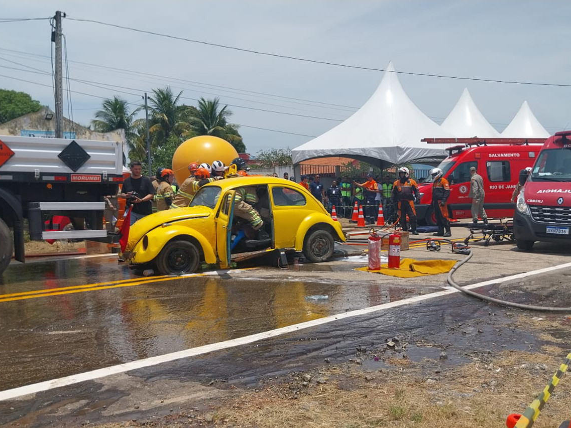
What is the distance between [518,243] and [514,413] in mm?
8949

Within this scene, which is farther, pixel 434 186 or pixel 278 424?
pixel 434 186

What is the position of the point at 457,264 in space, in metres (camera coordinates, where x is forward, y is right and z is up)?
(9.62, 2.79, -0.81)

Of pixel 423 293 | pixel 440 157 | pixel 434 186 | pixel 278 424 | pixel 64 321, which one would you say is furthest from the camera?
pixel 440 157

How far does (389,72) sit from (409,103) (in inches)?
80.1

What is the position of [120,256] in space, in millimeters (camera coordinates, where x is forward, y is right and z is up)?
(9825, -2754, -714)

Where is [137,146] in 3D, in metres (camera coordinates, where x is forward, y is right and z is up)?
(48.94, -12.33, 5.60)

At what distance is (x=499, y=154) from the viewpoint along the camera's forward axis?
707 inches

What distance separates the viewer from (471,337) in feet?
18.8

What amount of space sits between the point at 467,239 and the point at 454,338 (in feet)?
22.1

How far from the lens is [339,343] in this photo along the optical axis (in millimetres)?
5513

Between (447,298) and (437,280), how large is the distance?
1.21m

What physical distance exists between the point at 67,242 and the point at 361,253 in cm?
669

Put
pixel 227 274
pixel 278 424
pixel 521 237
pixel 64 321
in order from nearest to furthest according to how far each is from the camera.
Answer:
pixel 278 424
pixel 64 321
pixel 227 274
pixel 521 237

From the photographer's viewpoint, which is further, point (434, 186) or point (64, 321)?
point (434, 186)

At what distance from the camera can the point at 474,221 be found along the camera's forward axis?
1580 cm

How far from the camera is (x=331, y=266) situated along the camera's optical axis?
10.1 metres

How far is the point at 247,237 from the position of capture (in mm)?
9827

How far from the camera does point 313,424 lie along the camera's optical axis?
3.73 m

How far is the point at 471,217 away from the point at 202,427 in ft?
49.7

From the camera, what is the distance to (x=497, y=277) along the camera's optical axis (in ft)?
29.2

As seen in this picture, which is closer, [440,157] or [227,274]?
[227,274]

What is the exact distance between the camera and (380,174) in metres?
27.7
